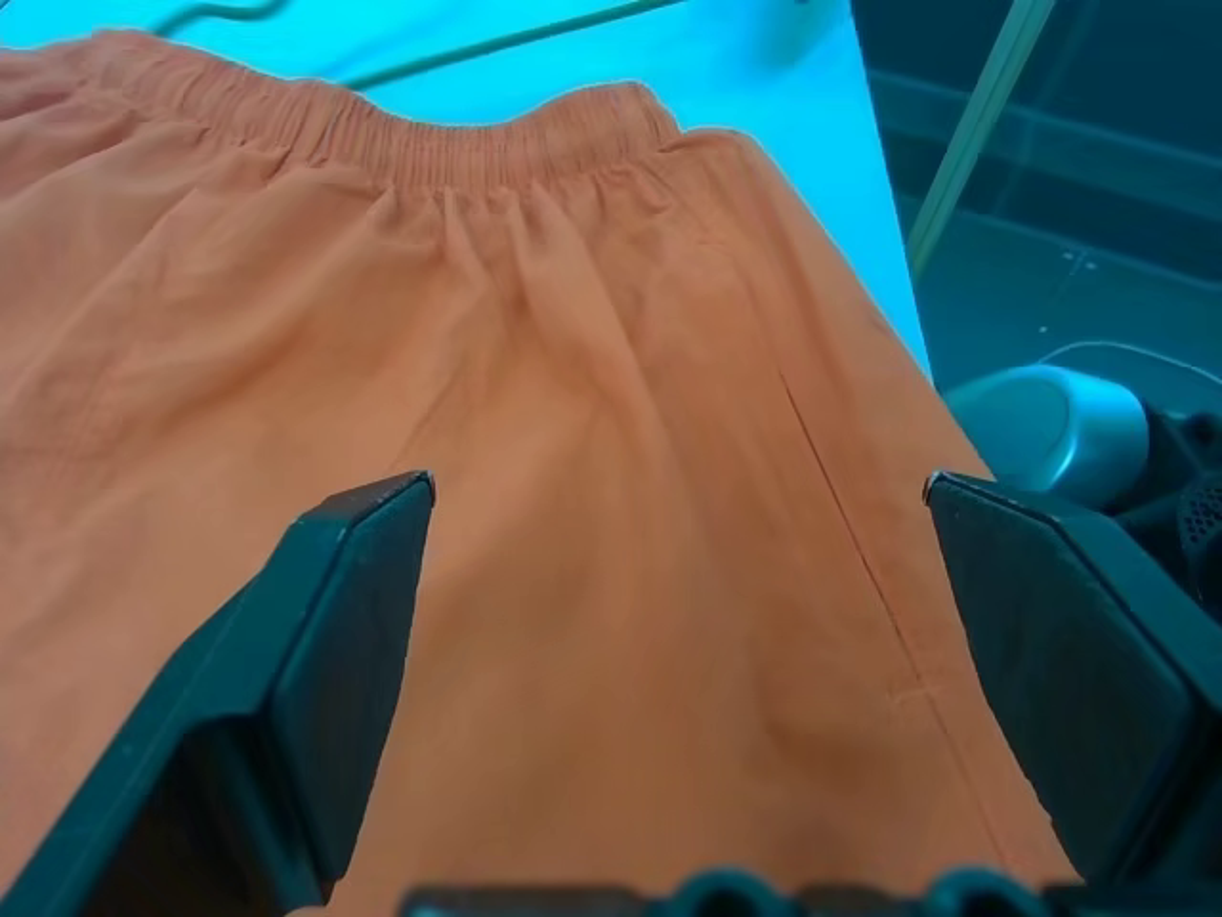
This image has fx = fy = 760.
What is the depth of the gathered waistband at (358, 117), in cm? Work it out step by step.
Physical span ≈ 19.8 cm
Endpoints: (117, 92), (654, 148)
Apparent span = √((654 − 117)² + (148 − 92)²) = 540 px
Distance = focal length × physical span / apparent span = 760 × 19.8 / 540 = 27.9 cm
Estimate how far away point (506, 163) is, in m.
0.26
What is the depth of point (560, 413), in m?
0.20
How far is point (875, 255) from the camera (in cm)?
25.9
